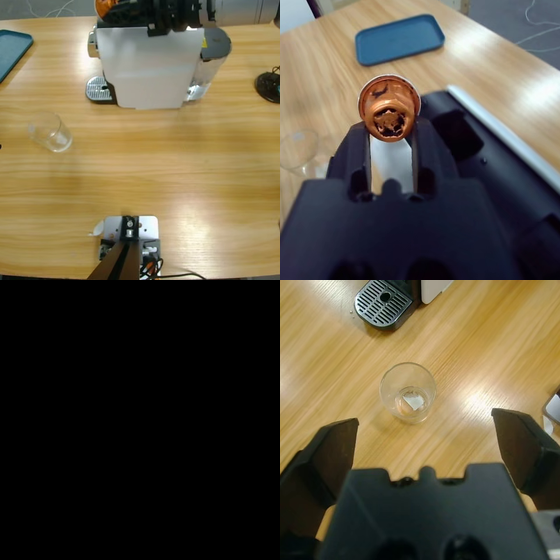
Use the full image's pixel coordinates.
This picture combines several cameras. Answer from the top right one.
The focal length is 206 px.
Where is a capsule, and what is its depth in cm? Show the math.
Location: (389, 107)
Edge pixels: (377, 138), (398, 76)
Span in the image = √((398 - 377)² + (138 - 76)²) = 65 px
True span ≈ 3.5 cm
Depth = focal length × true span / span in the image = 206 × 3.5 / 65 = 11.1 cm
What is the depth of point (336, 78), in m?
0.547
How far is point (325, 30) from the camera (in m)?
0.704
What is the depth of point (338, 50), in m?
0.619
